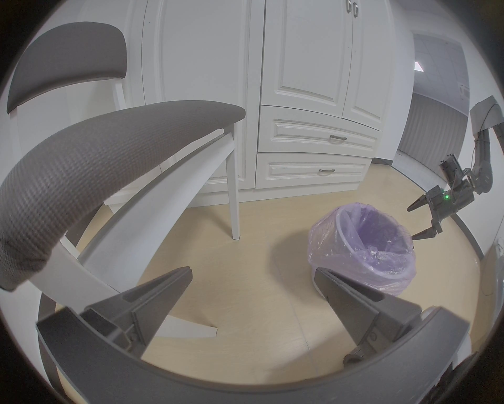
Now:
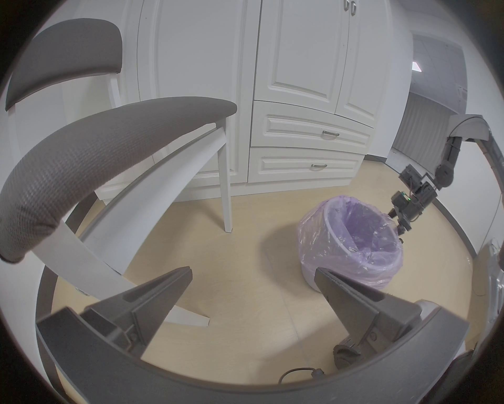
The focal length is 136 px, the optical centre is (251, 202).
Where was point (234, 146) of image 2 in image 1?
[241, 151]
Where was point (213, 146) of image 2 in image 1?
[222, 153]
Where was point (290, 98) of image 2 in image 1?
[297, 102]
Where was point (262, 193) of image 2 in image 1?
[269, 200]
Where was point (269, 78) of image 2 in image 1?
[276, 82]
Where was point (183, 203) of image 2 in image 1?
[189, 209]
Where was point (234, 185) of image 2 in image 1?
[242, 191]
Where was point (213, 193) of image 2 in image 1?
[220, 199]
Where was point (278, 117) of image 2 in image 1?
[285, 122]
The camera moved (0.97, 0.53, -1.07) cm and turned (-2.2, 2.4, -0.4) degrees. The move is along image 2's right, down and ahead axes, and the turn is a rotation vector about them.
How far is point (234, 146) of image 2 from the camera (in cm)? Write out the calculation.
Same point in image 1: (241, 151)
Lens distortion: small
Corrected for the turn = (241, 151) rotated by (2.2, -2.4, 0.4) degrees = (235, 145)
Disparity in x = 235 − 234 = 1 px, too small to triangulate
Estimated depth ≈ 52.4 cm
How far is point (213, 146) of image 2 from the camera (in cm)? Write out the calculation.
Same point in image 1: (222, 153)
Lens distortion: small
Corrected for the turn = (222, 153) rotated by (2.2, -2.4, 0.4) degrees = (216, 146)
Disparity in x = 216 − 213 = 3 px, too small to triangulate
Estimated depth ≈ 23.6 cm
